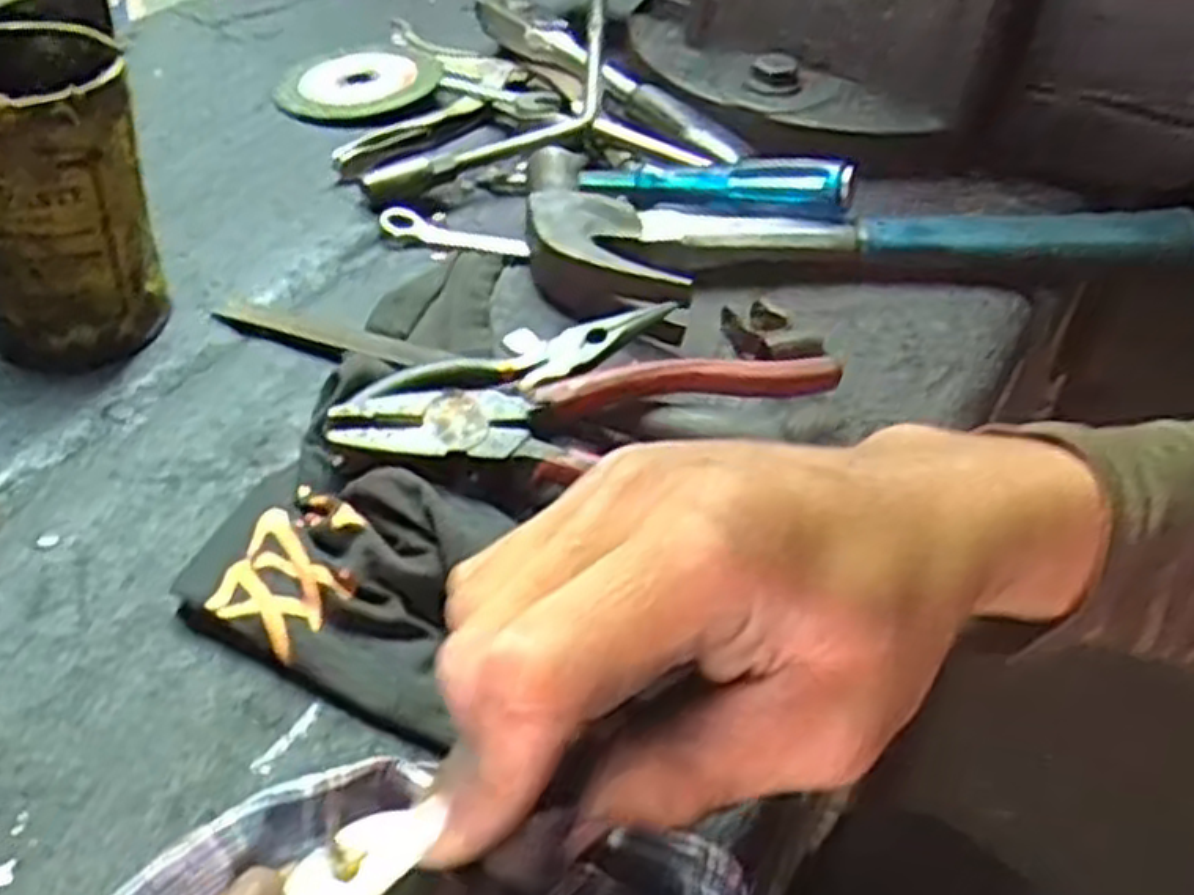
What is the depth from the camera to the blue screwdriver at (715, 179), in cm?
54.4
